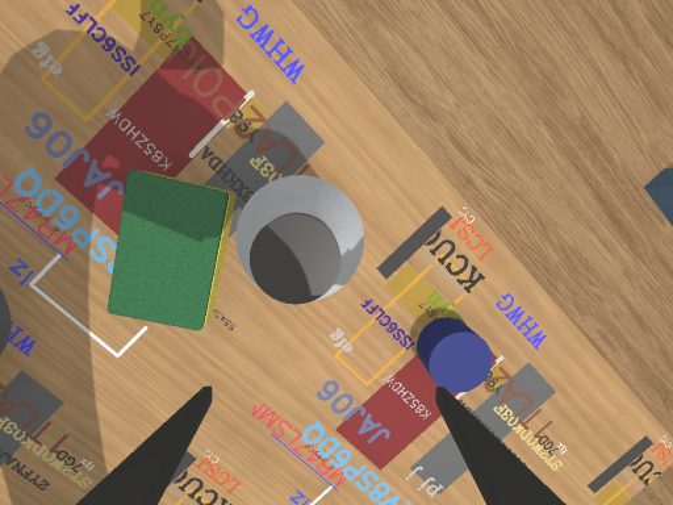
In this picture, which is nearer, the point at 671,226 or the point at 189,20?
the point at 189,20

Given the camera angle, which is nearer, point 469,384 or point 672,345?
point 469,384

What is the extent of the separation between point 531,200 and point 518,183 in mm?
80

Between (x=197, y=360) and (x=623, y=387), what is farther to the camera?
(x=623, y=387)

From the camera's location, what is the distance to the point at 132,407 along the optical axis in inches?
11.56

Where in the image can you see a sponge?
(170, 250)

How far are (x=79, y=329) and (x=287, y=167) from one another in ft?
0.69

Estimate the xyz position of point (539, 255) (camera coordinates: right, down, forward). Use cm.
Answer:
(74.1, 1.2, 127.4)

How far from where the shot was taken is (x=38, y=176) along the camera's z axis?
0.26m

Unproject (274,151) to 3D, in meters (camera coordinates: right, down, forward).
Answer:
(-0.048, -0.077, 0.268)

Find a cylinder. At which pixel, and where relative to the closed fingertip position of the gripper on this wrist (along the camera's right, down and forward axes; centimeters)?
(454, 354), offset (9.5, 2.8, 14.4)

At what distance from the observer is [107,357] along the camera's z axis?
0.28m

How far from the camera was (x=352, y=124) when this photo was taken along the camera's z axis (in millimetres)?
268

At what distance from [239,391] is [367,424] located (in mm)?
116

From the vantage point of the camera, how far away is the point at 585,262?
1291 millimetres

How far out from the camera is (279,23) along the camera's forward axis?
0.25m

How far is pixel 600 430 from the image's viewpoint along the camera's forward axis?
1.077 feet

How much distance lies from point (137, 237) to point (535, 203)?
1320 mm

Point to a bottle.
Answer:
(300, 241)

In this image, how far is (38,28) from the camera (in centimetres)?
24.4
